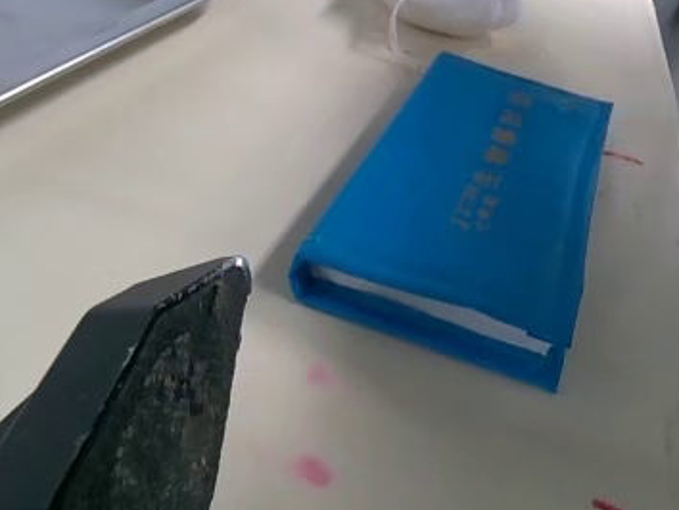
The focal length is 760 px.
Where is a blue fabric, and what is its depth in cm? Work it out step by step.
Position in the image: (465, 209)
Edge pixels: (356, 173), (585, 249)
Span in the image = √((585 - 356)² + (249 - 173)²) = 241 px
True span ≈ 8.0 cm
Distance from the camera = focal length · true span / span in the image = 760 · 8.0 / 241 = 25.2 cm
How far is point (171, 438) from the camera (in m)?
0.076
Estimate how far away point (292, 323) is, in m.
0.222
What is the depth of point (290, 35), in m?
0.376
